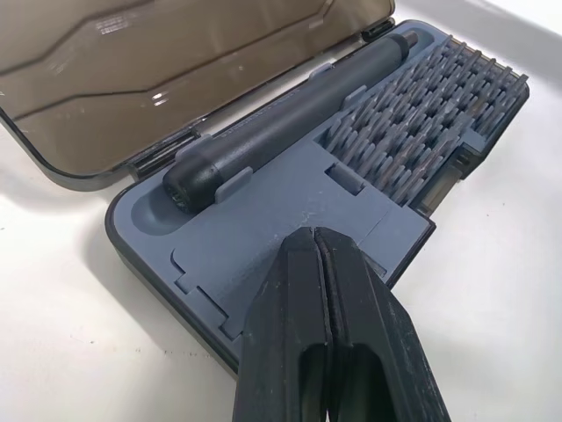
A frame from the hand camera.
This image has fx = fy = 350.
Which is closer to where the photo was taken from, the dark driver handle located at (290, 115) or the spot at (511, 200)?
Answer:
The dark driver handle located at (290, 115).
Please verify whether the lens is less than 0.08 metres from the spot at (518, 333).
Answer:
No.
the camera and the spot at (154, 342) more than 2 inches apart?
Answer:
Yes.
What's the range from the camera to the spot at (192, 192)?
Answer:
108 millimetres.
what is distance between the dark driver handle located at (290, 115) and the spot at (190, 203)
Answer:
51 millimetres.
